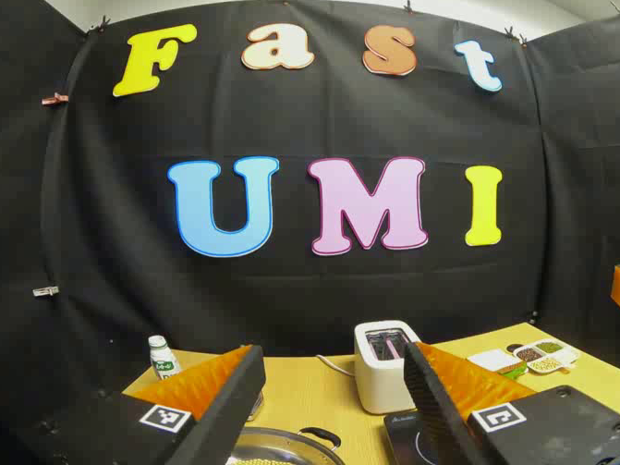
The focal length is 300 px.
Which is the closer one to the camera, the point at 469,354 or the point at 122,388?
the point at 469,354

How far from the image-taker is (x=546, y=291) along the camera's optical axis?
2.937 feet

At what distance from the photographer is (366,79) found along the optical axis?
33.61 inches

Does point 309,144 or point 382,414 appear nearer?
point 382,414

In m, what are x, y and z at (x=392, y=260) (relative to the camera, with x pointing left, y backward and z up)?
(-0.256, -0.899, -0.101)

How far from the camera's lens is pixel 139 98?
0.79 m

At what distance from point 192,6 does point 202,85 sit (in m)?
0.46

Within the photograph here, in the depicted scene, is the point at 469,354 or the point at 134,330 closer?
the point at 469,354

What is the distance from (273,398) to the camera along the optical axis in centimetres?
58.7

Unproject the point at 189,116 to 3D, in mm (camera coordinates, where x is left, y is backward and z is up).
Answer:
(385, -808, 404)

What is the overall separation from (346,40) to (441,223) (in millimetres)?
806

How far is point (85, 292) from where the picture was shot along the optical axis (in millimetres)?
781

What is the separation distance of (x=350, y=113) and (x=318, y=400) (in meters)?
0.92

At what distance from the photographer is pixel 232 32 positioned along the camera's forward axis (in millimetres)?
787

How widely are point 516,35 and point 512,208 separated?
993mm

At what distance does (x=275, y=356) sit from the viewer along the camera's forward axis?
2.976ft

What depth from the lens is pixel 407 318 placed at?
90.9cm
